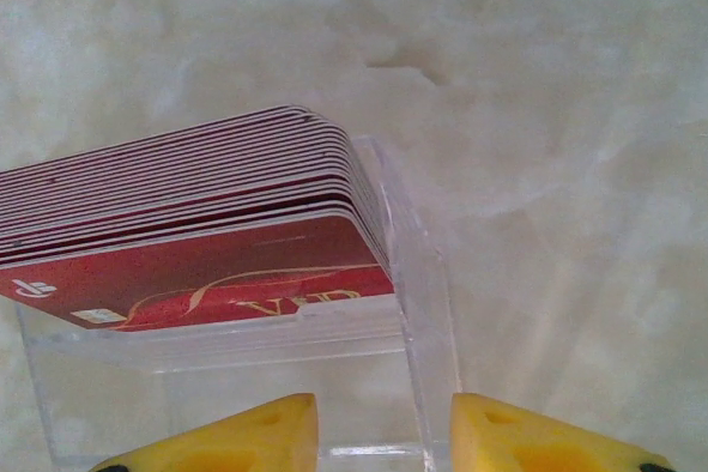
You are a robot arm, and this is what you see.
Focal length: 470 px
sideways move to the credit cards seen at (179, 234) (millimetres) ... 38 to the left
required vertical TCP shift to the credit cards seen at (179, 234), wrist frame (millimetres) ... 35 up
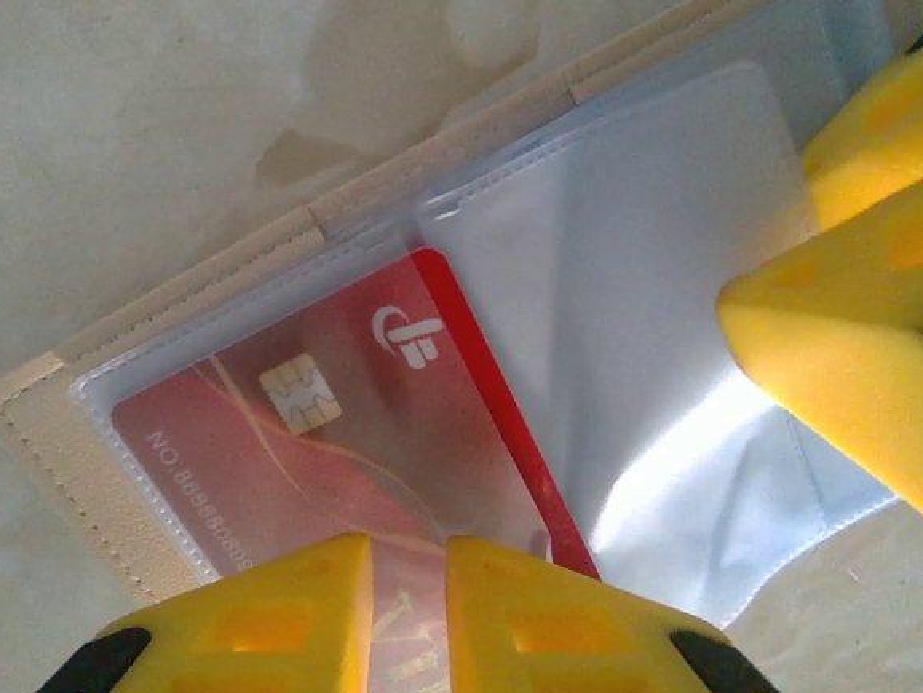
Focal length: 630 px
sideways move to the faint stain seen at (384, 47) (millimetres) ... 4 to the left
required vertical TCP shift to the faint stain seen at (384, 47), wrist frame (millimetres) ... 70 up
